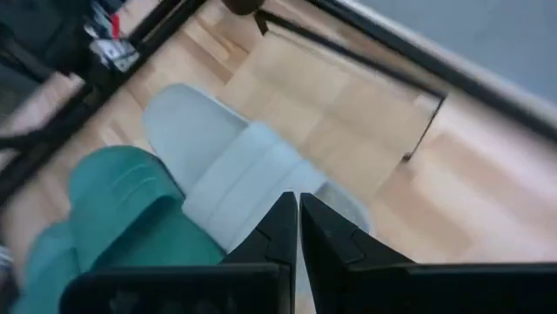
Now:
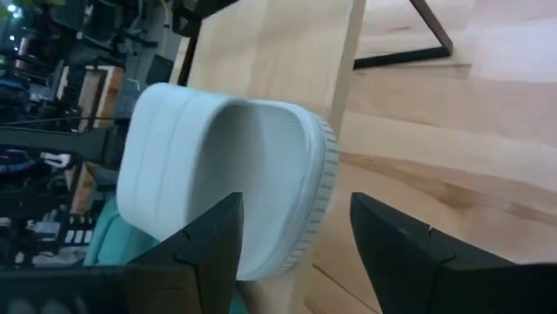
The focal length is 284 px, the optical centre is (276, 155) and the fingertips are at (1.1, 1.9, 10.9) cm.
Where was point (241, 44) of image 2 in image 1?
[306, 100]
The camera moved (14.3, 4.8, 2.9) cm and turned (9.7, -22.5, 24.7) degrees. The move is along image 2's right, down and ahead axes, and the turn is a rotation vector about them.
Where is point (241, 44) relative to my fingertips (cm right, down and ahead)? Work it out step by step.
Match in image 1: (306, 100)
Lens distortion: small
With the camera's turn undone = (306, 100) rotated by (-9.7, 22.5, -24.7) degrees = (405, 111)
Disparity in x = 405 - 241 = 164 px
Pixels from centre = 405 - 276 = 129 px
Depth = (focal length * move right - pixels from centre * move ahead) / disparity = (284 * 14.3 - 129 * 2.9) / 164 = (4061.2 - 374.1) / 164 = 3687.1 / 164 = 22.5 cm
Right of the camera = (x - centre x) * depth / focal length = (241 - 276) * 22.5 / 284 = -2.8 cm
Down from the camera = (y - centre y) * depth / focal length = (44 - 155) * 22.5 / 284 = -8.8 cm
From the fingertips = (right, down, depth) - fingertips = (-2.8, -8.8, 22.5) - (1.1, 1.9, 10.9) = (-3.9, -10.7, 11.6) cm
Would closing now pinch that exact spot? no
